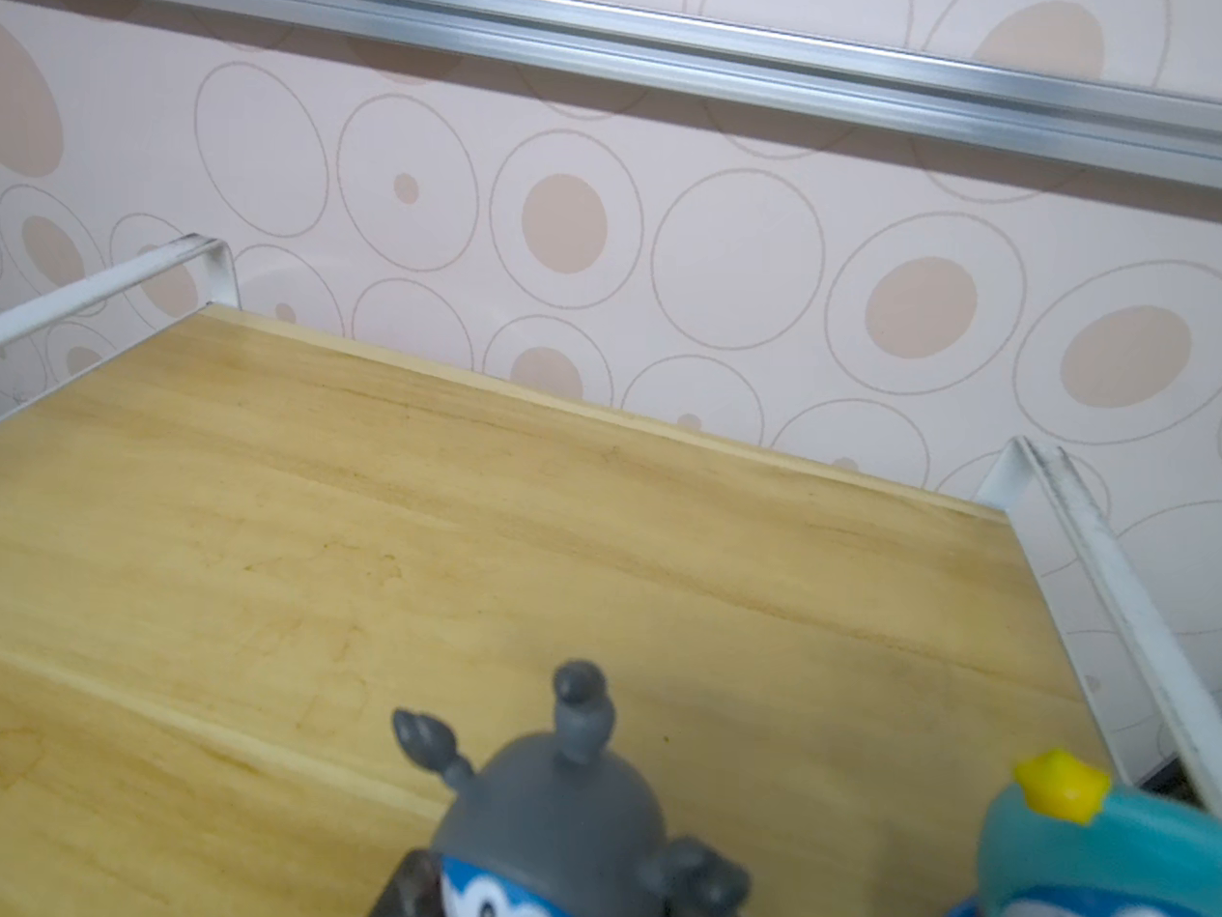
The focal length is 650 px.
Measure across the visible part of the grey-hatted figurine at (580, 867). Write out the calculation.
Physical size: about 3.1 cm
Endpoints: (444, 906), (689, 837)
Size in the image = sqrt((689 - 444)^2 + (906 - 837)^2) = 255 px
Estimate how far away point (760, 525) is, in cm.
18.5
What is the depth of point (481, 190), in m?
0.425
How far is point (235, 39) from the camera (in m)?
0.417
